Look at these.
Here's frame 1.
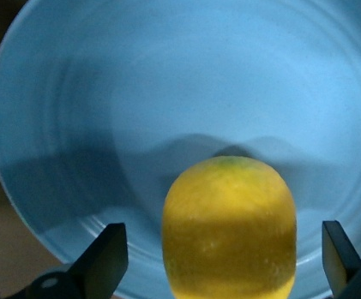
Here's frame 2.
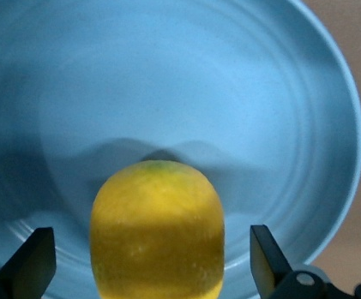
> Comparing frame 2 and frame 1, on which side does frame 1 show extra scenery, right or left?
left
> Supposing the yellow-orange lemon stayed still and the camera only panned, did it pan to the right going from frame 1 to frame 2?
yes
